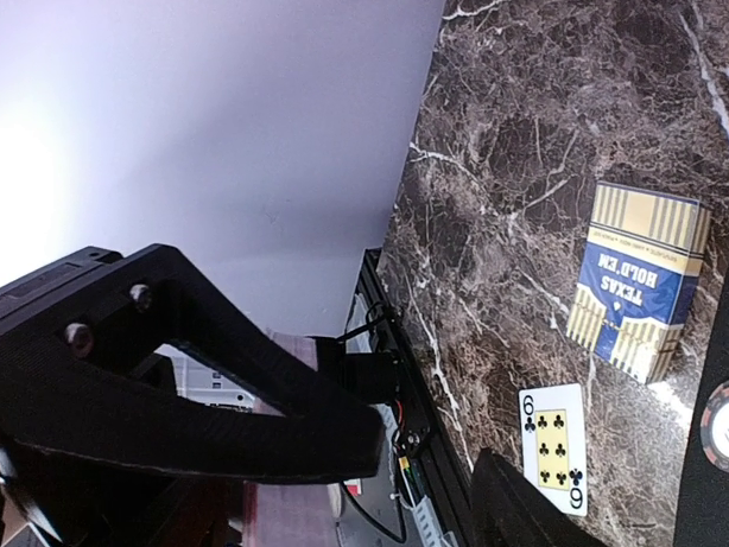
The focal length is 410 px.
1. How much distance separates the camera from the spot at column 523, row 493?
7.0 centimetres
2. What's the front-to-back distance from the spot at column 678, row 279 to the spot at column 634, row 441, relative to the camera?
3.0 centimetres
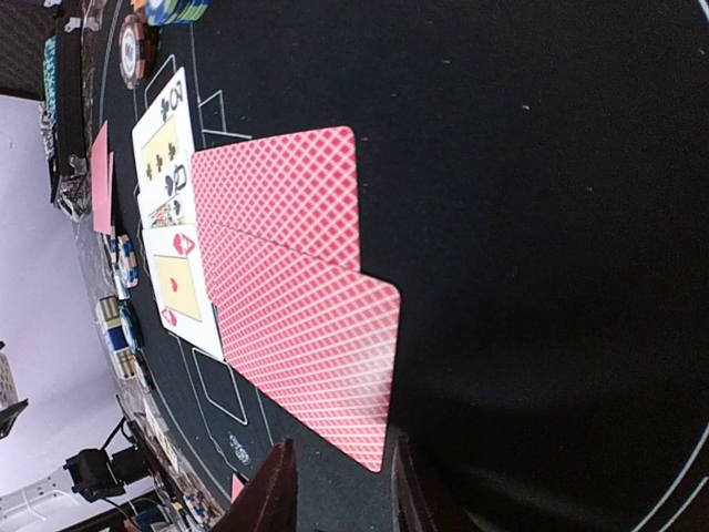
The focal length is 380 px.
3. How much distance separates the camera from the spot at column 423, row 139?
7.0 centimetres
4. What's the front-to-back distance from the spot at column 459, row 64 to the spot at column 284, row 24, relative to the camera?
2.8 centimetres
